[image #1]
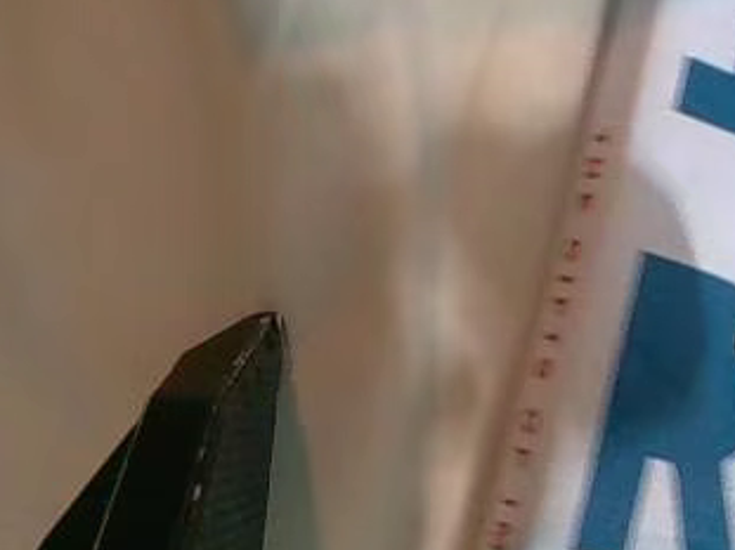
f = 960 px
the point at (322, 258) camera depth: 12 cm
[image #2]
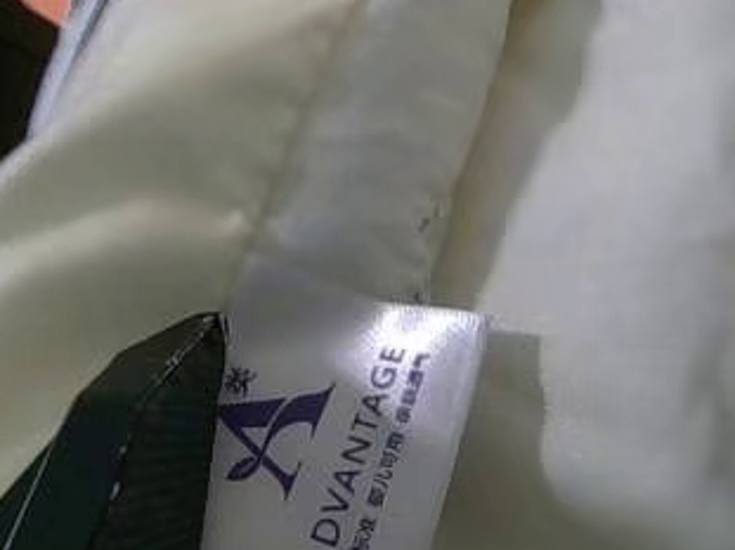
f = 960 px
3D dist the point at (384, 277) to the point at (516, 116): 3 cm
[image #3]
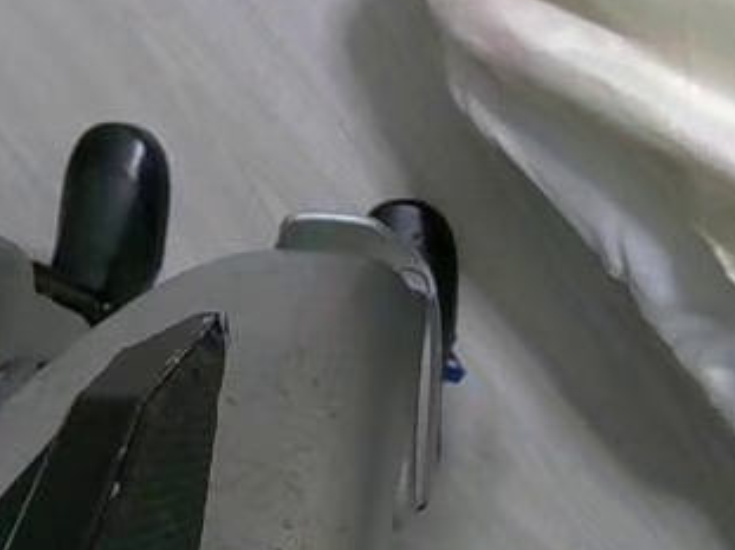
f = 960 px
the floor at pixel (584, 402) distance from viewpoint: 63 cm
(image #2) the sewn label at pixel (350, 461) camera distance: 11 cm
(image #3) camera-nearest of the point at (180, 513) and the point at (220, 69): the point at (180, 513)
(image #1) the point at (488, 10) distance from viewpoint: 13 cm
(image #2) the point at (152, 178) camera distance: 12 cm
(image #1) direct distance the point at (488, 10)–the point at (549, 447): 6 cm
